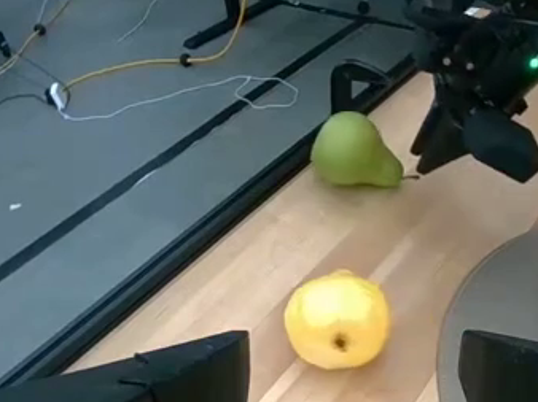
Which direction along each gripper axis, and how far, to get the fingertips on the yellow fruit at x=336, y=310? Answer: 1.1 centimeters to the right; 10.3 centimeters down; 26.1 centimeters forward
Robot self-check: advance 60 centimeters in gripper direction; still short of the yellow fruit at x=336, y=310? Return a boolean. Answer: False
